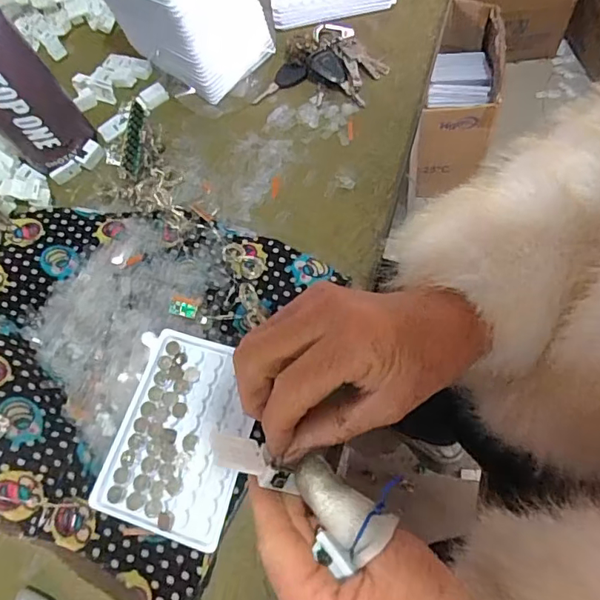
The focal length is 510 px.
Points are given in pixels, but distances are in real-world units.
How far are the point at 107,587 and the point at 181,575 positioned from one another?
0.05 m

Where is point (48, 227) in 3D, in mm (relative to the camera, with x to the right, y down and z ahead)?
(-225, -66, 446)

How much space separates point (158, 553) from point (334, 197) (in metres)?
0.30

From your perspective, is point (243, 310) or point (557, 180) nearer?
point (557, 180)

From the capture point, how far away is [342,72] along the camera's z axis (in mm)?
470

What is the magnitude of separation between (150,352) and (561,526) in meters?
0.29

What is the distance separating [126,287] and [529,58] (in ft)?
4.15

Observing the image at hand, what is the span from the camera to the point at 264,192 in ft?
1.48

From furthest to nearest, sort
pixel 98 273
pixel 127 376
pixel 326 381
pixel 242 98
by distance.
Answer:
pixel 242 98 > pixel 98 273 > pixel 127 376 > pixel 326 381

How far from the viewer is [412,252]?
1.007 feet

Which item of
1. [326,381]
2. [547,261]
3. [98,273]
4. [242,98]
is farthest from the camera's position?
[242,98]

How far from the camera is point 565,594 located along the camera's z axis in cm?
21.2

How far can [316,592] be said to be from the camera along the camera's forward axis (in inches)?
8.69

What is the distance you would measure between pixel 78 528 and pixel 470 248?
0.31 metres

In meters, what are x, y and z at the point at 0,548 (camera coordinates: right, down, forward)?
(-0.214, 0.175, 0.379)

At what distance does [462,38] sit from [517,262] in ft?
3.22

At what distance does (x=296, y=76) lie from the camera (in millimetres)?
500

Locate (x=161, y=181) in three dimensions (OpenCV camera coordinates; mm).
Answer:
(-127, -109, 454)

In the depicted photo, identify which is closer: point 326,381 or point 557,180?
point 326,381

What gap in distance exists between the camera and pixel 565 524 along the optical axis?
0.23m

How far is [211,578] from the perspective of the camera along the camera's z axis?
1.143 feet

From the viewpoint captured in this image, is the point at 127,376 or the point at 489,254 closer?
the point at 489,254

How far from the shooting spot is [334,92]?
18.72 inches
